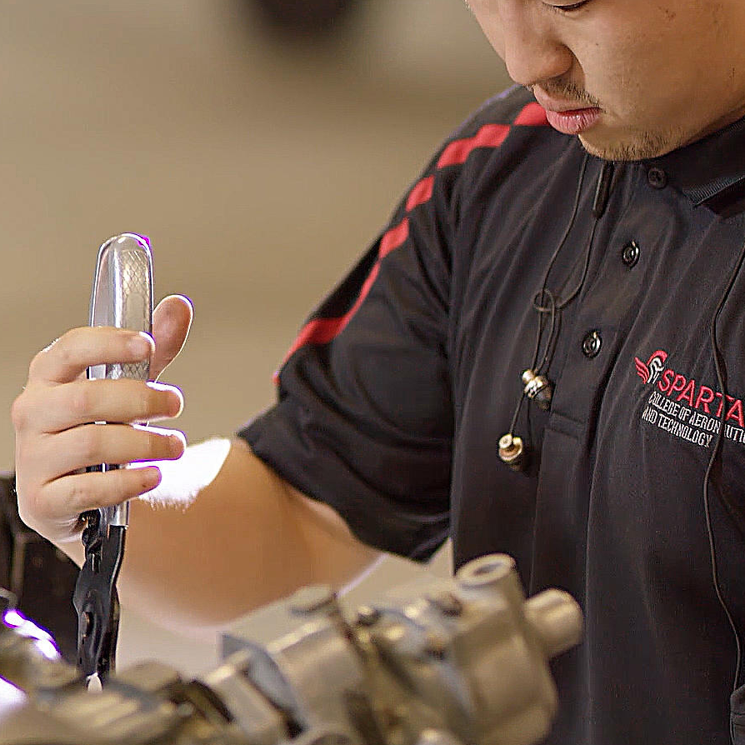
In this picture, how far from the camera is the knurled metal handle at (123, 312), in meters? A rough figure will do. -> roughly 1.05 m
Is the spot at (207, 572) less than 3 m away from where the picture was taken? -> yes
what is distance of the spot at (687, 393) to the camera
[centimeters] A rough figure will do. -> roughly 113 cm
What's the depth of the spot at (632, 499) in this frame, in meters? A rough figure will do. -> roughly 1.15 m
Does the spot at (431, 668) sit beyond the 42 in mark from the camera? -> no
